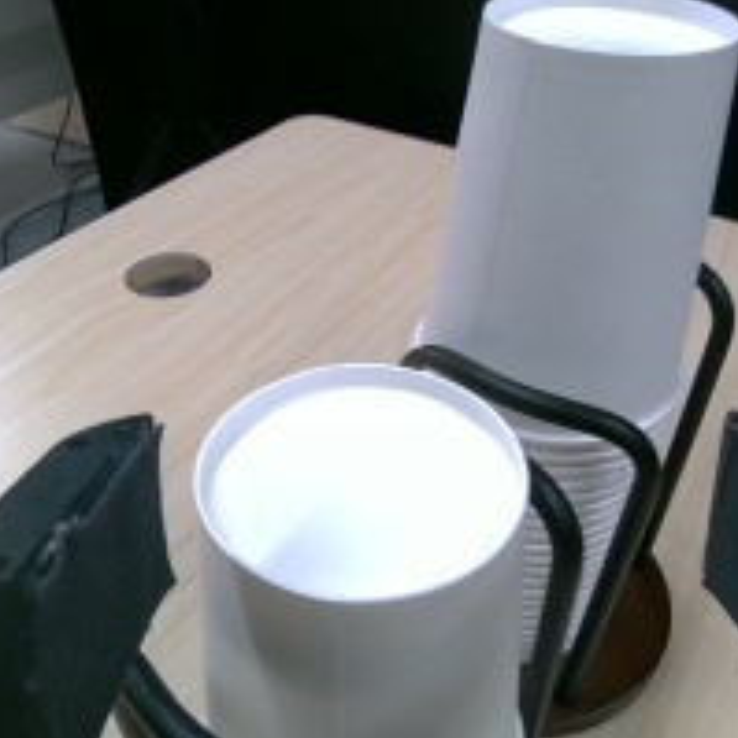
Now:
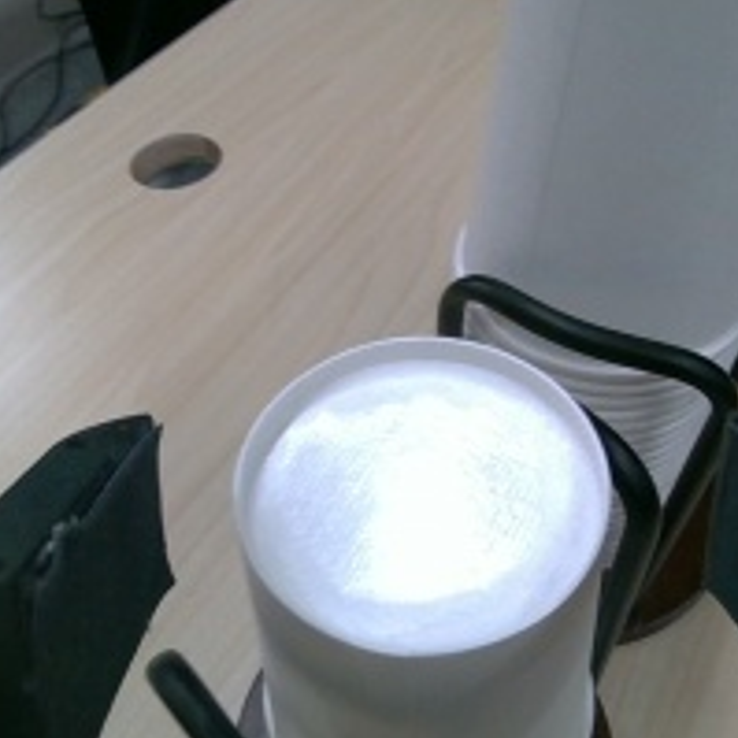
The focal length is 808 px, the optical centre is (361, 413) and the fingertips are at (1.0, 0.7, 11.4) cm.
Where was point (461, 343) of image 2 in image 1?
[406, 371]
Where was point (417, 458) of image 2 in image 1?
[364, 455]
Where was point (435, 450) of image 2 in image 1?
[381, 450]
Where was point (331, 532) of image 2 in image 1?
[282, 507]
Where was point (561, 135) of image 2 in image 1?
[504, 221]
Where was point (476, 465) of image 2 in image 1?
[417, 465]
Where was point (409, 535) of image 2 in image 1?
[351, 515]
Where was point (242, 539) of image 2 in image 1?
[198, 511]
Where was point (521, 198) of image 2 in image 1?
[470, 278]
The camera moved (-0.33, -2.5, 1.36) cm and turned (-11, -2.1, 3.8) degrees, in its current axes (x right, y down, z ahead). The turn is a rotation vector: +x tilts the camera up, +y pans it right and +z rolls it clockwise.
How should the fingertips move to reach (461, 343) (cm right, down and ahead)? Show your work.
Match in image 1: (406, 371)
Lens distortion: small
With the camera's turn undone = (406, 371) rotated by (11, 2.1, -3.8) degrees = (429, 208)
Shift in y = 208 − 343 = -135 px
Pixels from centre = 208 − 413 = -205 px
Depth = (focal length × move down − pixels from centre × move ahead) / shift = (808 × (-2.5) − (-205) × 1.36) / (-135) = (-2020 − (-278.8)) / (-135) = -1741.2 / (-135) = 12.9 cm
Right of the camera = (x − centre x) × depth / focal length = (461 − 361) × 12.9 / 808 = 1.6 cm
Down from the camera = (y − centre y) × depth / focal length = (343 − 413) × 12.9 / 808 = -1.1 cm
Offset = (right, down, depth) − fingertips = (1.6, -1.1, 12.9) − (1.0, 0.7, 11.4) = (0.6, -1.8, 1.5) cm
Would closing now pinch that exact spot? no
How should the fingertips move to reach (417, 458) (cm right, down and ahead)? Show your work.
Match in image 1: (364, 455)
Lens distortion: small
With the camera's turn undone = (364, 455) rotated by (11, 2.1, -3.8) degrees = (391, 298)
Shift in y = 298 − 458 = -160 px
Pixels from centre = 298 − 413 = -115 px
Depth = (focal length × move down − pixels from centre × move ahead) / shift = (808 × (-2.5) − (-115) × 1.36) / (-160) = (-2020 − (-156.4)) / (-160) = -1863.6 / (-160) = 11.6 cm
Right of the camera = (x − centre x) × depth / focal length = (417 − 361) × 11.6 / 808 = 0.8 cm
Down from the camera = (y − centre y) × depth / focal length = (458 − 413) × 11.6 / 808 = 0.6 cm
Offset = (right, down, depth) − fingertips = (0.8, 0.6, 11.6) − (1.0, 0.7, 11.4) = (-0.2, -0.1, 0.2) cm
Would closing now pinch that exact spot? yes
